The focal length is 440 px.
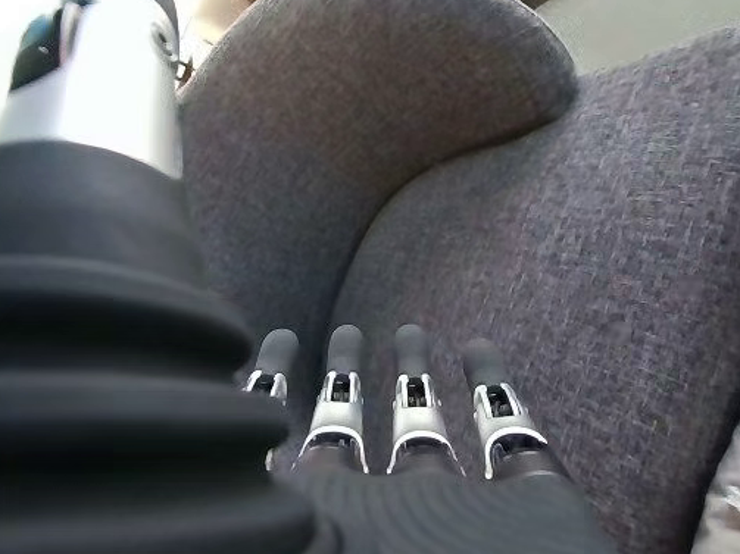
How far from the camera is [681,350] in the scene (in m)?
0.314

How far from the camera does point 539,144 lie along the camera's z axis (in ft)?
1.605

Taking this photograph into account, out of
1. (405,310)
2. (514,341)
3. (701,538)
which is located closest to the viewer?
(701,538)

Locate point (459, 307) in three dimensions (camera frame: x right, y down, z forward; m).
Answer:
(0.099, 0.035, 0.482)

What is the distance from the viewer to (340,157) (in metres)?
0.694

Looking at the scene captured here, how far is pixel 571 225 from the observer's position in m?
0.405

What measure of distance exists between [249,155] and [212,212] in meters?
0.111

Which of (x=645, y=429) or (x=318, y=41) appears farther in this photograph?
(x=318, y=41)

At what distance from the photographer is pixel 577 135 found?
1.472 ft

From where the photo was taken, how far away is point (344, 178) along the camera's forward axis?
720 mm

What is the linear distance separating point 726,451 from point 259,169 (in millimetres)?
656

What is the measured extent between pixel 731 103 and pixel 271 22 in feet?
1.671

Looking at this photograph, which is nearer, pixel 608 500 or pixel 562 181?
pixel 608 500

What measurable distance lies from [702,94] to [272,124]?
1.736ft

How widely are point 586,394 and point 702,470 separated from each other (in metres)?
0.086

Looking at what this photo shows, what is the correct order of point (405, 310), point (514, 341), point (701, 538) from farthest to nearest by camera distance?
point (405, 310) > point (514, 341) > point (701, 538)

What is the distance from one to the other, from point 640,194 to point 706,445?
0.197 m

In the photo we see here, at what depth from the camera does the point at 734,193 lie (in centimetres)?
32.5

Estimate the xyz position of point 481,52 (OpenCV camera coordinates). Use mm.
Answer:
(118, -237, 466)

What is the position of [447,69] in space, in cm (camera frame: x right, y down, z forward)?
(8.8, -23.5, 50.0)

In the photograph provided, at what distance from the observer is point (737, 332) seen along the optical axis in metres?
0.316

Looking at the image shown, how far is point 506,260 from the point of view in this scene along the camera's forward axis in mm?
451

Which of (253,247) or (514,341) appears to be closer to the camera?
(514,341)
